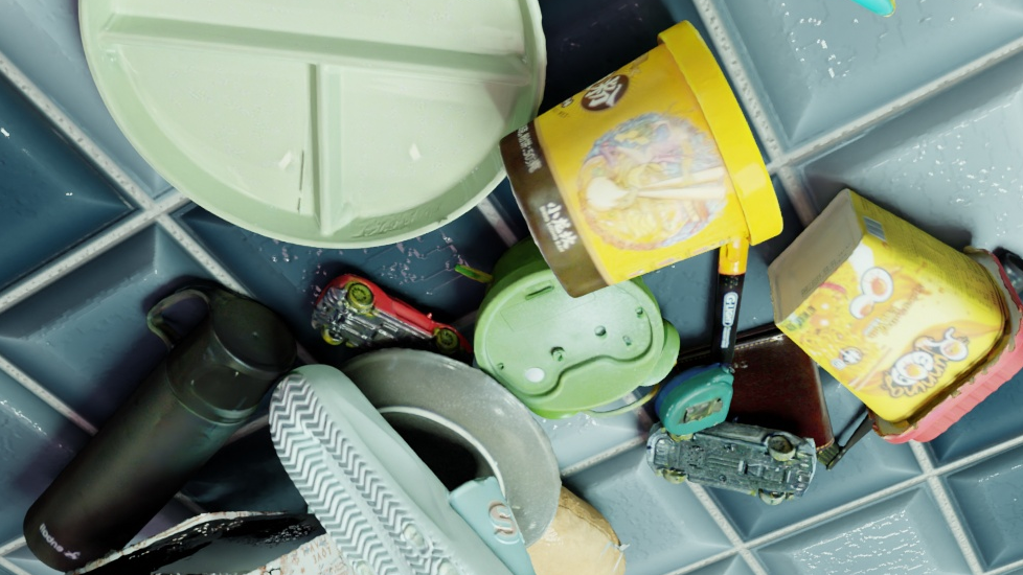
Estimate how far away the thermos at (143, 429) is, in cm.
64.1
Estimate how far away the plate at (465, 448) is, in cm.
63.0
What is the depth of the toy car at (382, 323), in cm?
61.4
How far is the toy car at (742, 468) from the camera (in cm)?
68.9
